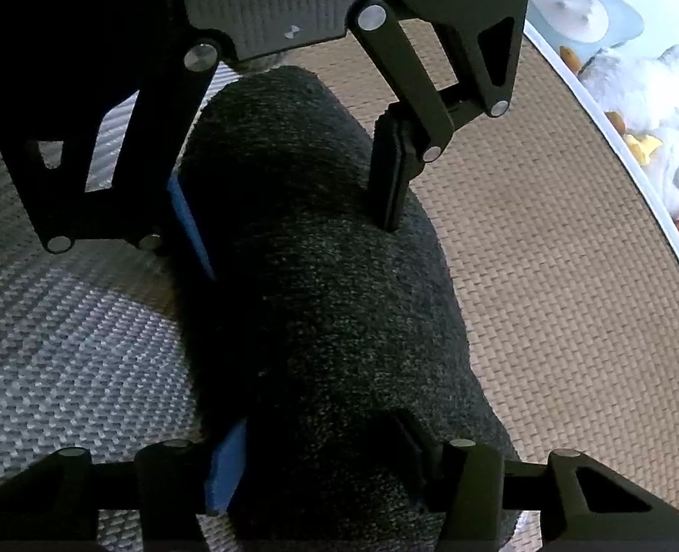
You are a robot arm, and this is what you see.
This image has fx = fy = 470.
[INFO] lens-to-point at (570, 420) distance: 22 inches
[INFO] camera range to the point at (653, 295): 23 inches
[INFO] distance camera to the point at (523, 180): 25 inches
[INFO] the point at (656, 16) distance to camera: 31 inches
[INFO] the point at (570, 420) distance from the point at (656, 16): 36 inches
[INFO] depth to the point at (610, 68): 29 inches
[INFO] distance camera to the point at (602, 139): 25 inches
